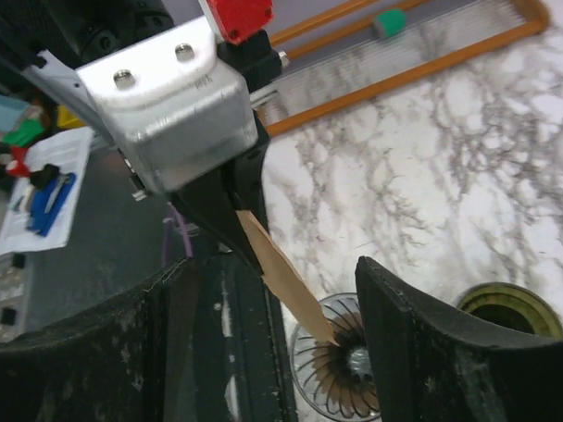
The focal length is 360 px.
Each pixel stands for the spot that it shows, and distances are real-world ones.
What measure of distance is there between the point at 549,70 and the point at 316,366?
559 millimetres

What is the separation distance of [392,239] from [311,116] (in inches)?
10.54

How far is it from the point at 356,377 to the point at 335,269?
17.9 cm

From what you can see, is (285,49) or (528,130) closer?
(528,130)

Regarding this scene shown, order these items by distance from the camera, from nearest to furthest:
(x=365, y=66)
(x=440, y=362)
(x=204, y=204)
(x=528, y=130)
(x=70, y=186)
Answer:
(x=440, y=362), (x=204, y=204), (x=528, y=130), (x=365, y=66), (x=70, y=186)

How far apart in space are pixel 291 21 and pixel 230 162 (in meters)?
0.58

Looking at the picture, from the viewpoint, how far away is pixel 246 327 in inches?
21.04

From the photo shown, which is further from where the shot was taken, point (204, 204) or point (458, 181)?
point (458, 181)

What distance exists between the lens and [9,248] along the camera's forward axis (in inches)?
30.76

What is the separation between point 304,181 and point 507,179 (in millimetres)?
300

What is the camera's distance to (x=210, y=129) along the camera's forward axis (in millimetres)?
109

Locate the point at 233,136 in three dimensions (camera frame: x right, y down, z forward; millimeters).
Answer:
(-15, -24, 116)

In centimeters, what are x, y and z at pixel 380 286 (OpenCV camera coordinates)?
(2.9, 2.2, 10.5)

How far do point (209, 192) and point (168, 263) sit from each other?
0.49 m

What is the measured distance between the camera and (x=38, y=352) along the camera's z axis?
5.5cm

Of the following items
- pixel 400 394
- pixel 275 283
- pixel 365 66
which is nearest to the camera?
pixel 400 394

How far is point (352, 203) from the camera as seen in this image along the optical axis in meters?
0.56

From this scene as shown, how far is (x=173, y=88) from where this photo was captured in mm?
104

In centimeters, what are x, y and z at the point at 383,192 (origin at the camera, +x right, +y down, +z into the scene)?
(15.6, -2.9, 55.2)

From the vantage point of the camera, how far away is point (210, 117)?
106 mm

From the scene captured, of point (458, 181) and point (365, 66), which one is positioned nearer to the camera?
point (458, 181)

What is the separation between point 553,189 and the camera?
1.539 ft

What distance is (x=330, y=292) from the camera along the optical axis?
0.51 meters
